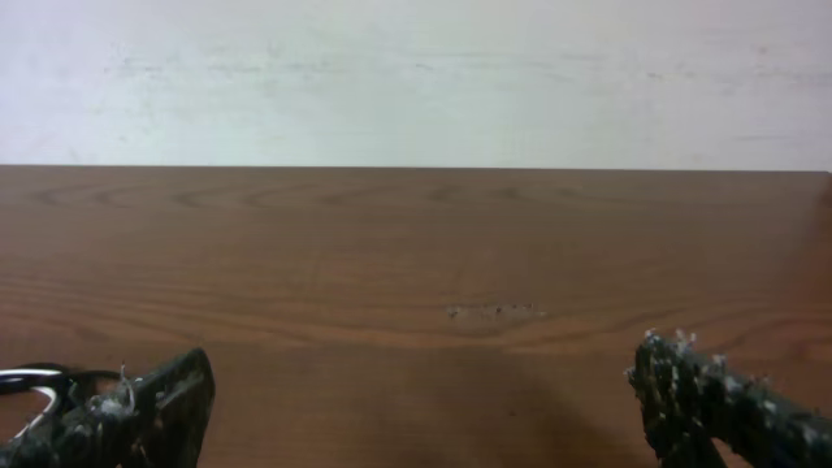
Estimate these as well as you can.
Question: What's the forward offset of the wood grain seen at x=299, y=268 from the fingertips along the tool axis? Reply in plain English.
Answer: Along the tool axis, the wood grain seen at x=299, y=268 sits beyond the tool tip by 28.4 centimetres.

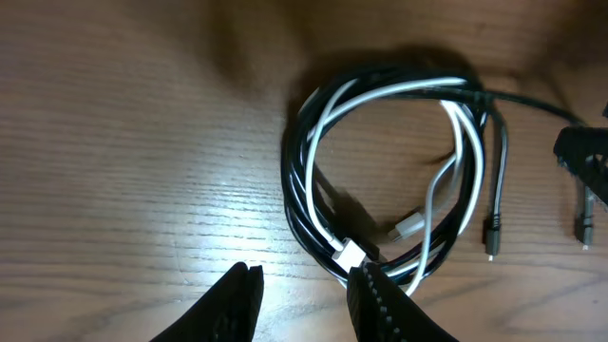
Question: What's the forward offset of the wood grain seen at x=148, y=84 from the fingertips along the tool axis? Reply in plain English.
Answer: Along the tool axis, the wood grain seen at x=148, y=84 sits beyond the tool tip by 7.0 centimetres.

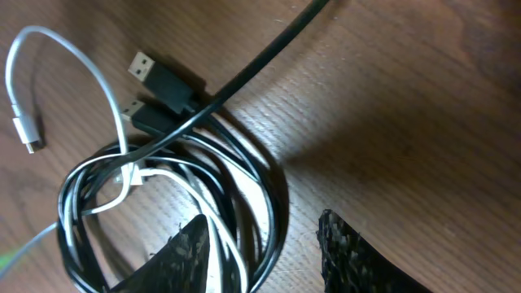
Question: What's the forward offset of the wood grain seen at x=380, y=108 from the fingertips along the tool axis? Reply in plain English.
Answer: Along the tool axis, the wood grain seen at x=380, y=108 sits beyond the tool tip by 3.3 centimetres.

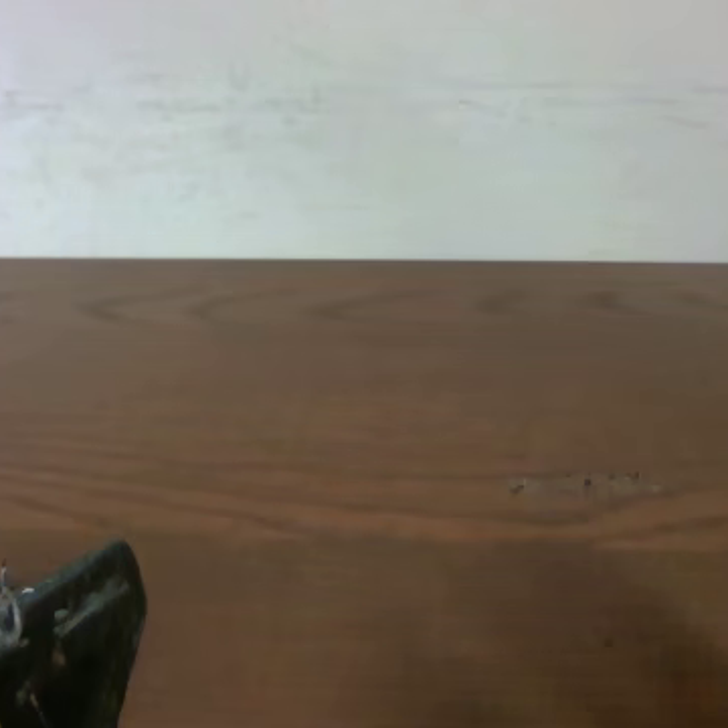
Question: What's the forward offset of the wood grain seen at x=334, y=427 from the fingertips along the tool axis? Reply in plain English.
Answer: Along the tool axis, the wood grain seen at x=334, y=427 sits beyond the tool tip by 27.2 centimetres.

